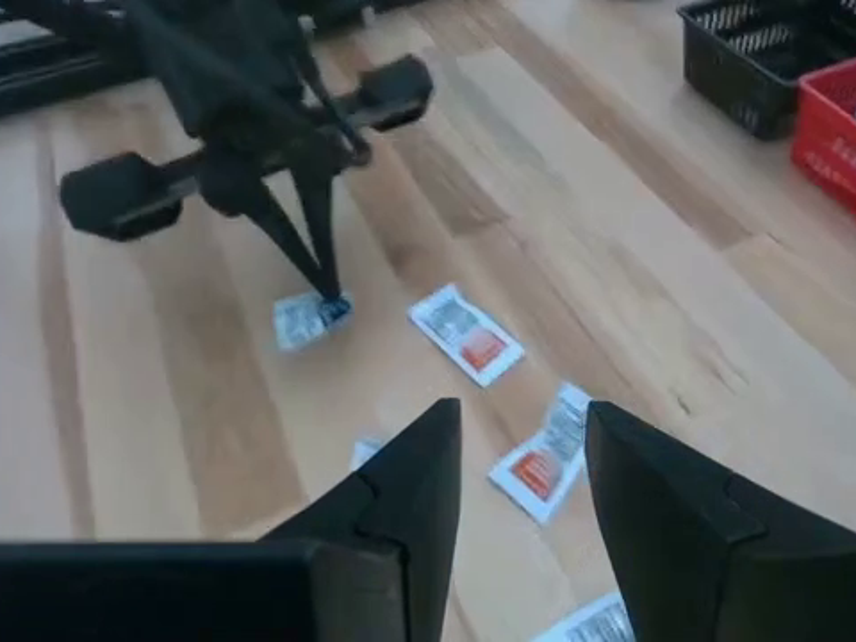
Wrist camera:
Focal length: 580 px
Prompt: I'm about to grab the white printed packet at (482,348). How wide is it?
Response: The white printed packet at (482,348) has a width of 1.2in.

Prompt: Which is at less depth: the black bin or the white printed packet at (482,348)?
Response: Of the black bin and the white printed packet at (482,348), the camera is closer to the white printed packet.

